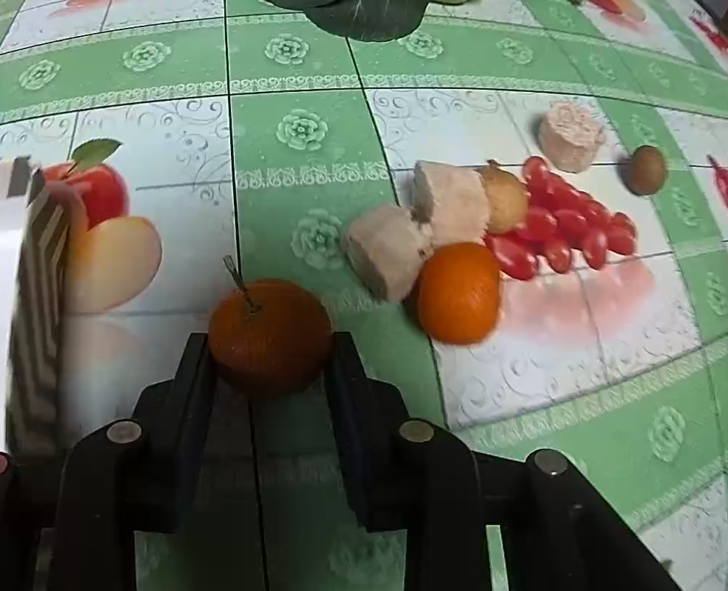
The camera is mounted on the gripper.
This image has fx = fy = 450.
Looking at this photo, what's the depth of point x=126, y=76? Its depth is about 165 millimeters.
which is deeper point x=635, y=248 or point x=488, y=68 Point x=488, y=68 is farther.
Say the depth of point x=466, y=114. Close to 187 millimeters.
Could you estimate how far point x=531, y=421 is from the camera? Maybe 141 millimeters.
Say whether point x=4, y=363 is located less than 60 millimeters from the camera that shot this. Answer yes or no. No.
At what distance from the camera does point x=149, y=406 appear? The depth is 85 millimeters.
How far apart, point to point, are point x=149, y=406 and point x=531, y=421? Around 116 millimeters, point to point.
